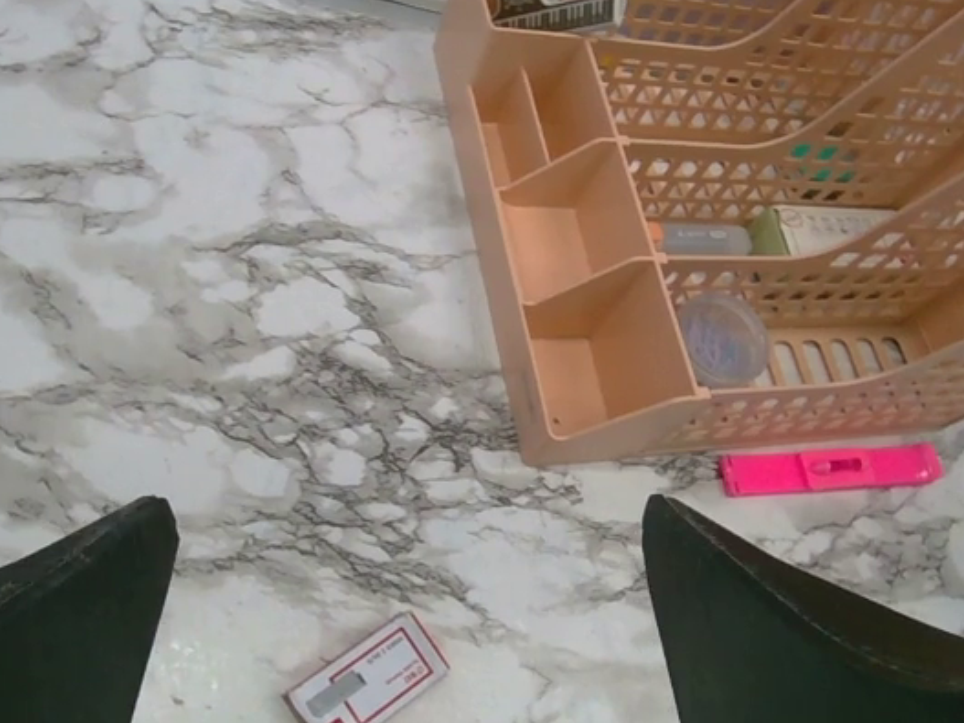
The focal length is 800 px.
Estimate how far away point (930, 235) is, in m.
0.45
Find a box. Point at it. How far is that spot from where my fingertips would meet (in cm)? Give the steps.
Where the fingertips would meet: pixel (406, 514), depth: about 14.9 cm
Box: pixel (342, 701), depth: about 36.5 cm
Forward = object depth - fingertip depth = 36.5 - 14.9 = 21.6 cm
Right of the fingertips: about -4.0 cm
Down from the fingertips: about 11.4 cm
Straight-line distance = sqrt(forward^2 + right^2 + down^2) = sqrt(21.6^2 + (-4.0)^2 + 11.4^2) = 24.7 cm
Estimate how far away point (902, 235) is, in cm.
45.9
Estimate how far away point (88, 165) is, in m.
0.46
